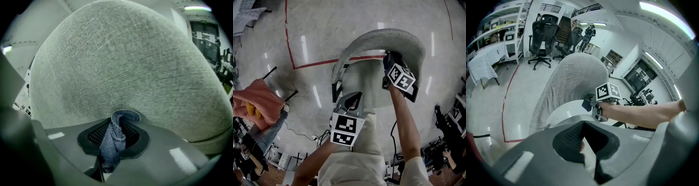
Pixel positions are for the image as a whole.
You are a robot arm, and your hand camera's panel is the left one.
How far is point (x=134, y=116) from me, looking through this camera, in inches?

3.6

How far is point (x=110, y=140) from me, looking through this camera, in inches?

3.2

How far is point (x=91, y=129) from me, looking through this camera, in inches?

2.5

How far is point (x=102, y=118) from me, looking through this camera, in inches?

4.2

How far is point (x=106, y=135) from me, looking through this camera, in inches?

3.4

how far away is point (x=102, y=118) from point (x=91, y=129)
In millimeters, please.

43

